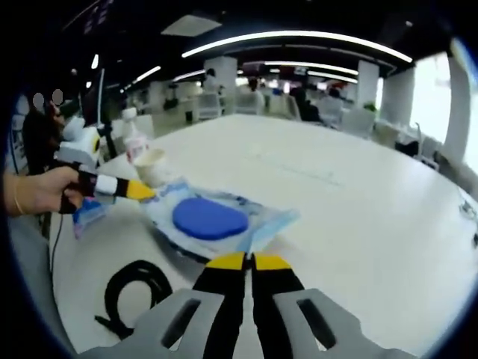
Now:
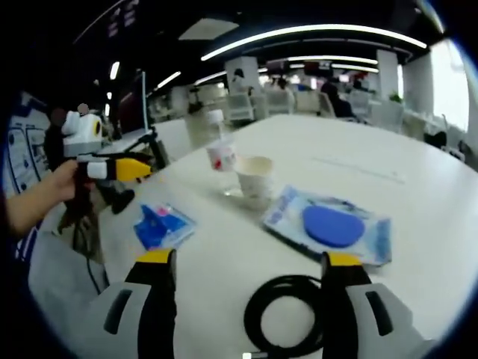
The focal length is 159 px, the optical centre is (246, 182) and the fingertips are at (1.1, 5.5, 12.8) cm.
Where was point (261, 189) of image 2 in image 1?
[151, 179]
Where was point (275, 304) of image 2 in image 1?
[129, 286]
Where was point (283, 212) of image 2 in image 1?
[161, 200]
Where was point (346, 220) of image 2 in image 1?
[225, 213]
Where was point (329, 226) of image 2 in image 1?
[200, 219]
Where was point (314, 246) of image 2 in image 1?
[174, 235]
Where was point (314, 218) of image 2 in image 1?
[187, 209]
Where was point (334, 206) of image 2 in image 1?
[222, 200]
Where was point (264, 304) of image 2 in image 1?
[121, 286]
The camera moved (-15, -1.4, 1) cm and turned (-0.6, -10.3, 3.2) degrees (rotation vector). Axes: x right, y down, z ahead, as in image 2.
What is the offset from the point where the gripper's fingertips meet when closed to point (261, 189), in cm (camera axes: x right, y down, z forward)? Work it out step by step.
Match in image 1: (151, 179)
Lens distortion: too large to triangulate
Estimated depth ≈ 26.1 cm
Right of the camera = (x - centre x) * depth / focal length = (261 - 246) * 26.1 / 159 = 2.5 cm
Down from the camera = (y - centre y) * depth / focal length = (189 - 182) * 26.1 / 159 = 1.1 cm
Offset = (right, down, depth) - fingertips = (2.5, 1.1, 26.1) - (1.1, 5.5, 12.8) = (1.4, -4.4, 13.3) cm
Would the fingertips close on that exact spot? no
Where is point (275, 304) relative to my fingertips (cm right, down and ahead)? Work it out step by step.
Match in image 1: (129, 286)
Lens distortion: too large to triangulate
Estimated depth ≈ 14.7 cm
Right of the camera ≈ 3.5 cm
Down from the camera ≈ 14.7 cm
Offset = (right, down, depth) - fingertips = (3.5, 14.7, 14.7) - (1.1, 5.5, 12.8) = (2.4, 9.2, 1.9) cm
Would the fingertips close on that exact spot? no
